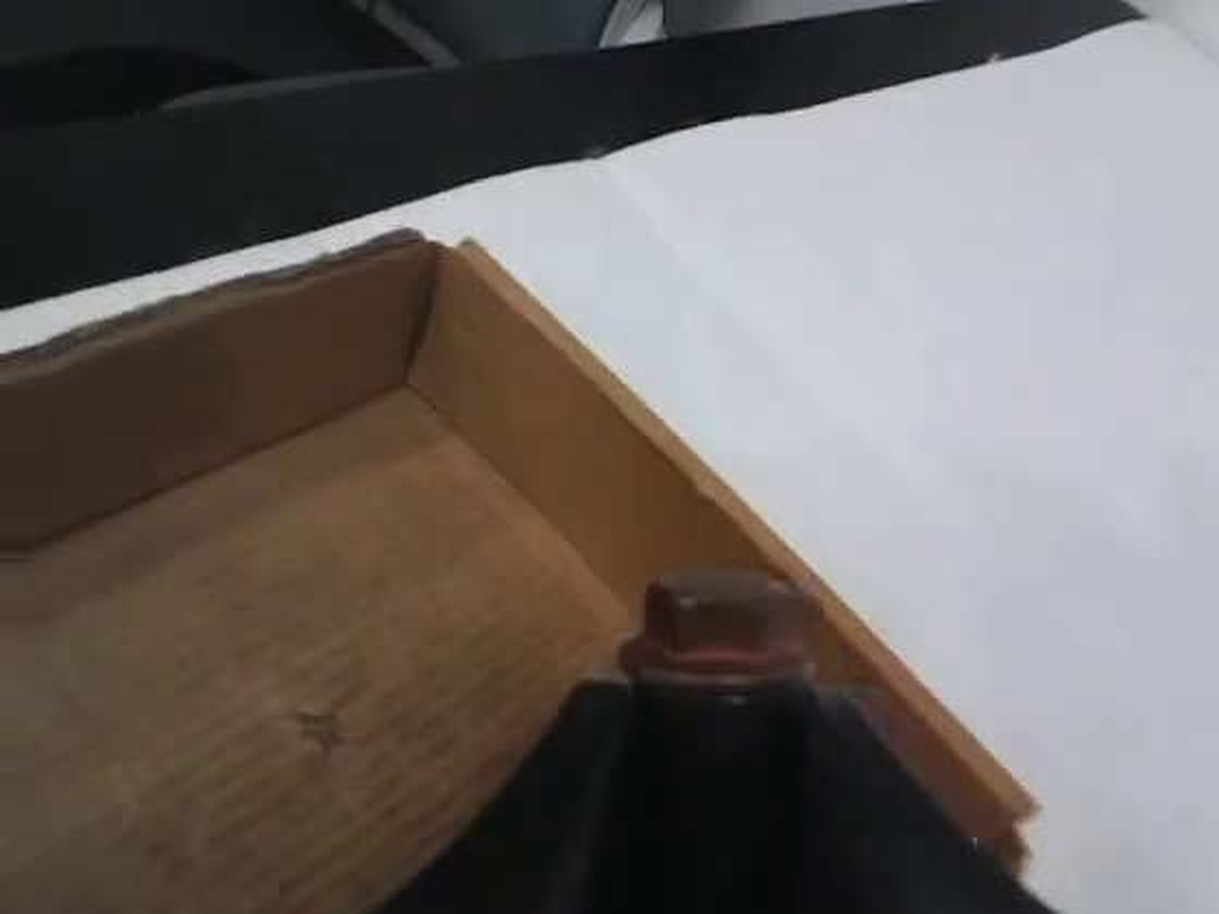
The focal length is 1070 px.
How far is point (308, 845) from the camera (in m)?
0.172
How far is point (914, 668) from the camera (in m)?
0.237
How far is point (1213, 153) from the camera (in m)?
0.458
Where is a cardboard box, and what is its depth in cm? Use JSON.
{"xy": [216, 413], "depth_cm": 20.0}
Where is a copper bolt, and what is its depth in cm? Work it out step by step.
Position in the image: (722, 624)
Edges: (642, 626), (816, 626)
Apparent span = 816 - 642 = 174 px
Real span ≈ 1.9 cm
Distance from the camera = focal length · real span / apparent span = 1070 · 1.9 / 174 = 11.7 cm
